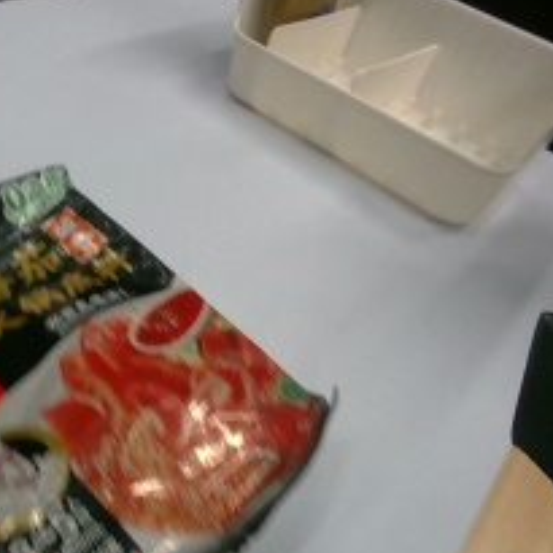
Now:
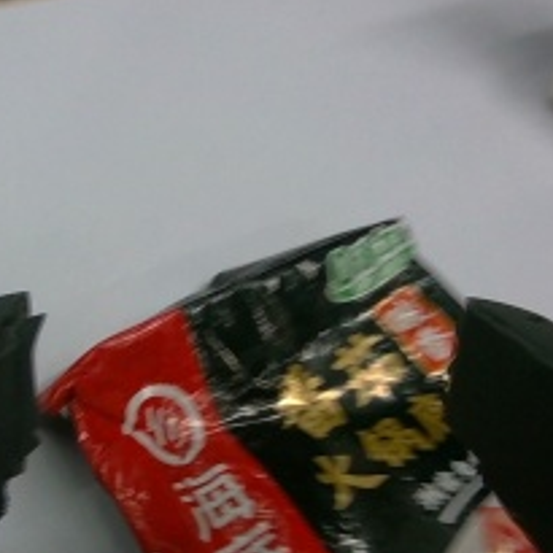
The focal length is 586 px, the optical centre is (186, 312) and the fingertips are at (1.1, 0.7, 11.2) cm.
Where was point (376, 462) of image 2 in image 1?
[27, 313]
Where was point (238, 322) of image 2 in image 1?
out of view
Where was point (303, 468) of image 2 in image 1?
out of view
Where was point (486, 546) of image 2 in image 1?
[80, 339]
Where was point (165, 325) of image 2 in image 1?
out of view
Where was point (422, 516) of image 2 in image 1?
[47, 336]
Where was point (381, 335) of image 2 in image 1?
[47, 239]
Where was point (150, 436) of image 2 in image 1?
out of view
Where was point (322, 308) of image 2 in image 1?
[0, 225]
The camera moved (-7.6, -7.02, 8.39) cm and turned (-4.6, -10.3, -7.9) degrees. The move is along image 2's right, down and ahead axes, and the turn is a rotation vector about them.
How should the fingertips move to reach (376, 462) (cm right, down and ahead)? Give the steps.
Match in image 1: (27, 313)
Lens distortion: small
Corrected for the turn = (27, 313) rotated by (4.6, 10.3, 7.9) degrees = (140, 252)
Disparity in x = 140 - 376 = -236 px
Pixels from centre = 140 - 186 = -46 px
Depth = (focal length * move right - pixels from centre * move ahead) / disparity = (586 * (-7.6) - (-46) * 8.39) / (-236) = (-4453.6 - (-385.94)) / (-236) = -4067.66 / (-236) = 17.2 cm
Right of the camera = (x - centre x) * depth / focal length = (376 - 186) * 17.2 / 586 = 5.6 cm
Down from the camera = (y - centre y) * depth / focal length = (462 - 312) * 17.2 / 586 = 4.4 cm
Offset = (right, down, depth) - fingertips = (5.6, 4.4, 17.2) - (1.1, 0.7, 11.2) = (4.5, 3.7, 6.0) cm
If I closed now, would that point be between the fingertips? no
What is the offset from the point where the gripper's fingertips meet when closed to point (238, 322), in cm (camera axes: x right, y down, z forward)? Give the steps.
Match in image 1: out of view, so can't triangulate
Depth by eye ≈ 18.4 cm
Right of the camera = (x - centre x) * depth / focal length = (238 - 186) * 18.4 / 586 = 1.6 cm
Down from the camera = (y - centre y) * depth / focal length = (322 - 312) * 18.4 / 586 = 0.3 cm
Offset = (right, down, depth) - fingertips = (1.6, 0.3, 18.4) - (1.1, 0.7, 11.2) = (0.5, -0.4, 7.2) cm
If I closed now, would that point be between the fingertips? no
